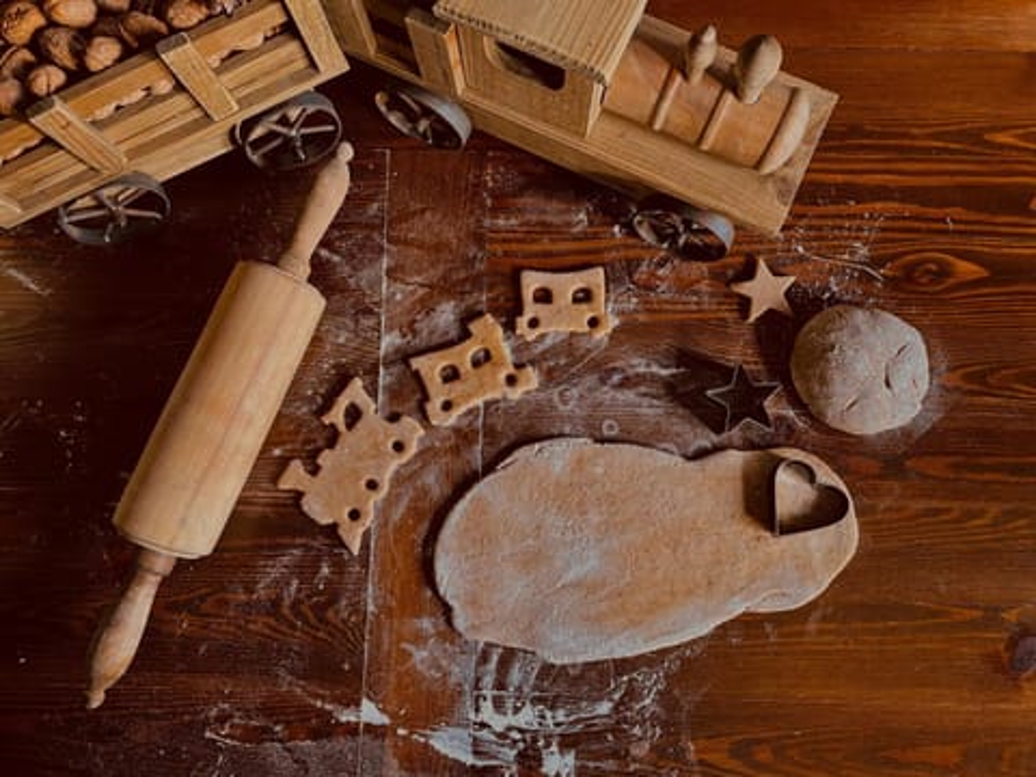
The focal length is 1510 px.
Looking at the cut dough shape at x=633, y=544, how wide is it?
0.149 metres
Tell me how long the cut dough shape at x=633, y=544 is, end to end.
0.301 metres
Tell me if the rolling pin at x=216, y=424 would slide into a 0.09 metres opening without touching the sides. Reply YES or NO.
YES
The rolling pin at x=216, y=424: how long?
0.412 metres
